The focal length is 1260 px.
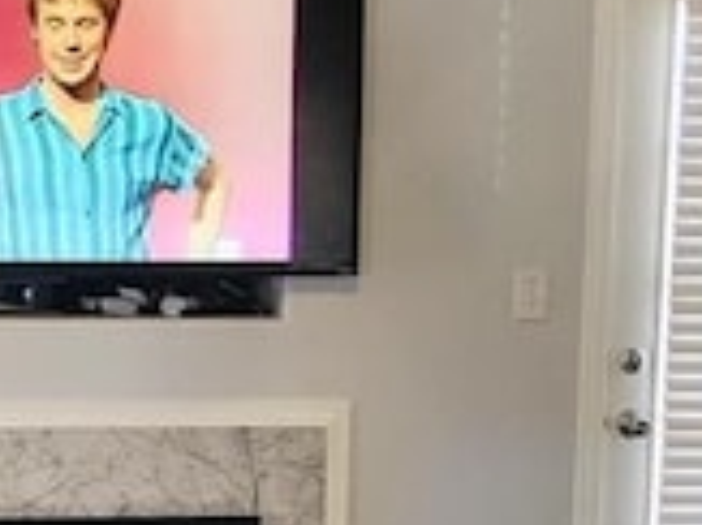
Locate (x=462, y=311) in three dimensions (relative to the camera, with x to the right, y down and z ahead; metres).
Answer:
(0.23, 0.12, 2.97)

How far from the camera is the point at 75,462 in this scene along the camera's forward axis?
2759 mm

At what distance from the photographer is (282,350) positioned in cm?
287

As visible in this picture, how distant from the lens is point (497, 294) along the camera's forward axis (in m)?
2.98

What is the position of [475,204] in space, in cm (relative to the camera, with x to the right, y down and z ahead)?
(26, -12, 296)

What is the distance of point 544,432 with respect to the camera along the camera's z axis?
9.92 feet

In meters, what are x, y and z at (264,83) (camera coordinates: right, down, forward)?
(-0.20, -0.38, 2.79)

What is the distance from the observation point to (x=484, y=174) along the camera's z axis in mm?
2962

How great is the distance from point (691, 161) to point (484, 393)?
0.68 m

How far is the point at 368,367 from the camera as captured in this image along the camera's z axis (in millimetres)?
2922

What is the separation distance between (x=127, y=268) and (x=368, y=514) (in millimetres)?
800

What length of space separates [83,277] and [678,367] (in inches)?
53.8

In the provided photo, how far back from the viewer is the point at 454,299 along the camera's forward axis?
2962 mm

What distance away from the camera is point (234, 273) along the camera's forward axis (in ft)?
9.17

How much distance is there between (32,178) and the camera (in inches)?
105

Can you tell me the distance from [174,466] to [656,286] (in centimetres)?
116
